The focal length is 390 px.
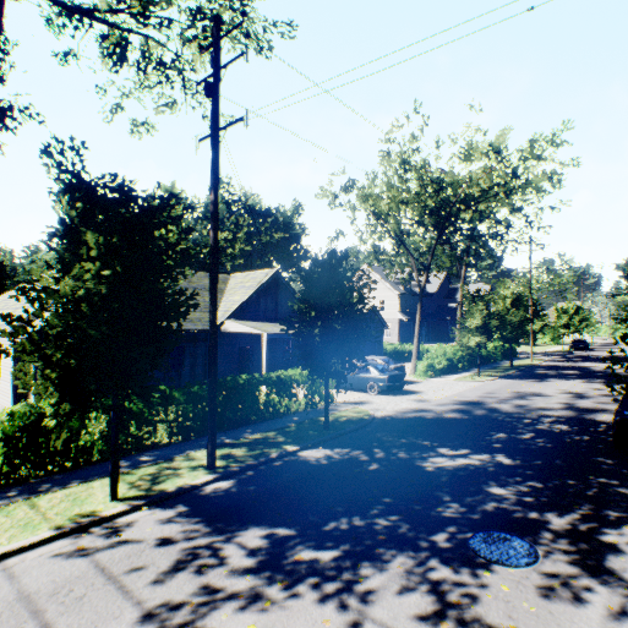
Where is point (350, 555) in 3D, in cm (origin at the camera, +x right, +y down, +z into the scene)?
(64, 405, 661)

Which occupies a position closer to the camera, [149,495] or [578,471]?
[149,495]

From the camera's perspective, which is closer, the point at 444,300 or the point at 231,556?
the point at 231,556

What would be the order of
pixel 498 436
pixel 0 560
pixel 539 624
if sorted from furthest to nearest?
1. pixel 498 436
2. pixel 0 560
3. pixel 539 624

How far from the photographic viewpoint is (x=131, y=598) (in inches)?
228

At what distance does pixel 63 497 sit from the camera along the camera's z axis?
29.3ft

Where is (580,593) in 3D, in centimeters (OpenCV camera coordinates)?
(386, 402, 545)

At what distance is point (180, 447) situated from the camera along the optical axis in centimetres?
1229

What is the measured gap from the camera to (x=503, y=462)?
10.7 meters

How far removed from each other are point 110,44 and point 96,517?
41.8 feet

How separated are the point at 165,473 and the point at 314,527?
4.58m

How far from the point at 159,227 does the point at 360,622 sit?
8.05 m

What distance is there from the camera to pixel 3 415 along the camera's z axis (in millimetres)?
10234

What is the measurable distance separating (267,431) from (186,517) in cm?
579

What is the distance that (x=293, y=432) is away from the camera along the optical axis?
44.8 feet

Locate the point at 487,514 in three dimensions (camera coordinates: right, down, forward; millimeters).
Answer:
(3543, 4073, 7779)

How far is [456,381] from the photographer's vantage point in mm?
25133

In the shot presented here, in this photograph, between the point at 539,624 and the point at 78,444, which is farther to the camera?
the point at 78,444

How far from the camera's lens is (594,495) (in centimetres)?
854

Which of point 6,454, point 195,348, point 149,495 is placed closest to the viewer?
point 149,495

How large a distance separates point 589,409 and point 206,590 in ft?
58.3

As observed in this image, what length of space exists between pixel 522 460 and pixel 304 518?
6725 millimetres

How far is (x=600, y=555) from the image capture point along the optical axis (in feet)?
20.7
